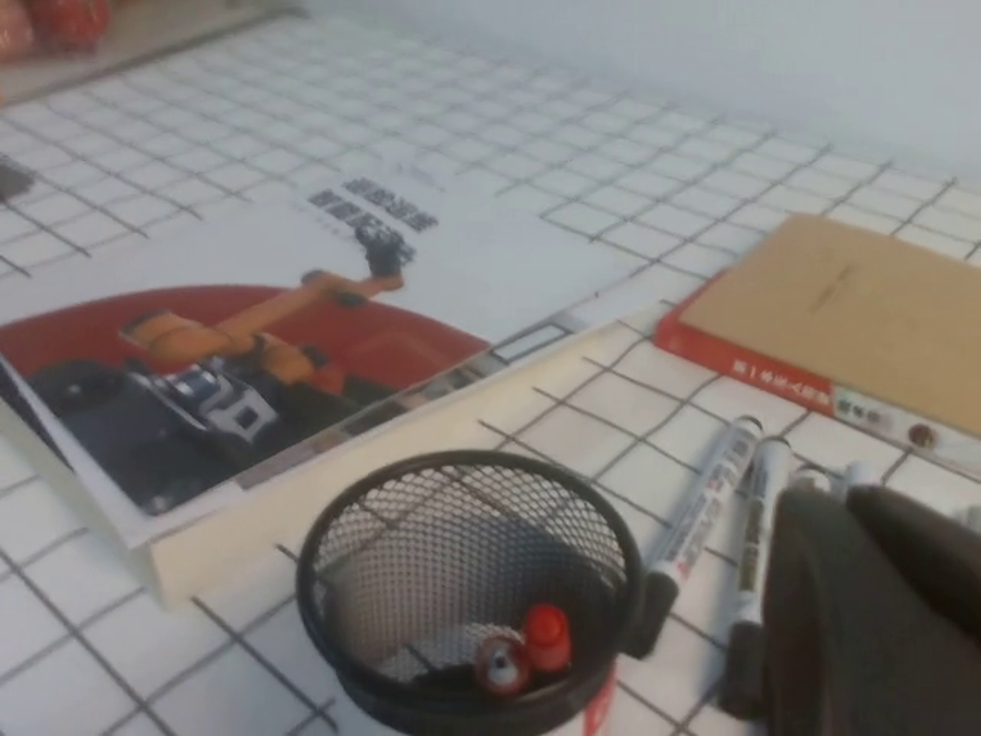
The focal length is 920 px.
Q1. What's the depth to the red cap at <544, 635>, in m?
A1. 0.256 metres

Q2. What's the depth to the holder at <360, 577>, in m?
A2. 0.271 metres

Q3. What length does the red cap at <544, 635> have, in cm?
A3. 1.8 centimetres

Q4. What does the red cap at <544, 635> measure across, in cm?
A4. 1.3 centimetres

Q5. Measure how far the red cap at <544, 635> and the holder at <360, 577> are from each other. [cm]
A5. 5.6 centimetres

